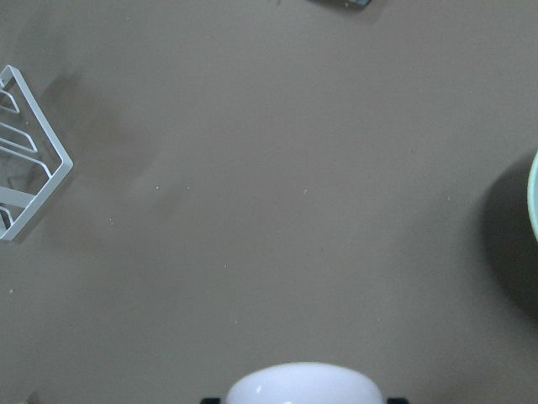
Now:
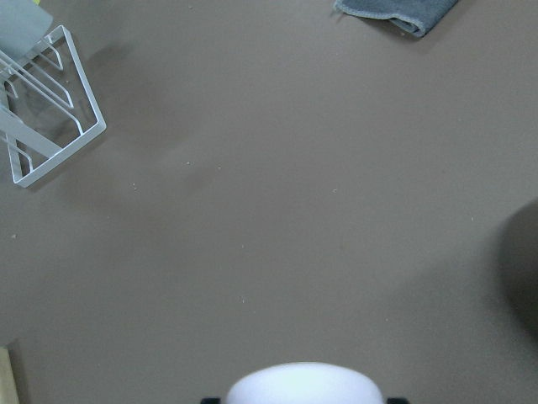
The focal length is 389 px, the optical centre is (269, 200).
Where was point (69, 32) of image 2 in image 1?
[18, 70]
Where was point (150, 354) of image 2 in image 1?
[158, 389]
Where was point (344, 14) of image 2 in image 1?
out of view
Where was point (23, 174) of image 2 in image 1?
[6, 228]
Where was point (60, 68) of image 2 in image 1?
[17, 111]
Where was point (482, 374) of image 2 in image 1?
[483, 361]
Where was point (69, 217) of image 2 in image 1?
[57, 264]
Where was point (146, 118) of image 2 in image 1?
[109, 147]
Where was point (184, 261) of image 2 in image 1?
[172, 290]
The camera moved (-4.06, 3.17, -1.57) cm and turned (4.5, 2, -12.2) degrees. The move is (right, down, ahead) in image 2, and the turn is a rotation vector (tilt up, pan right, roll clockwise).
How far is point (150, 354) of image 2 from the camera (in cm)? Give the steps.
Match in image 1: (158, 389)
Lens distortion: small
Corrected for the turn = (158, 389) rotated by (-4.5, -2, 12.2) degrees = (95, 400)
Parallax in x = 95 - 150 = -55 px
Pixels from centre = 95 - 269 = -174 px
Depth = (focal length * move right - pixels from centre * move ahead) / parallax = (389 * (-4.06) - (-174) * (-1.57)) / (-55) = (-1579.34 - 273.18) / (-55) = -1852.52 / (-55) = 33.7 cm
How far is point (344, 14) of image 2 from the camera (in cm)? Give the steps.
Match in image 1: out of view, so can't triangulate
Depth by eye: about 41.6 cm
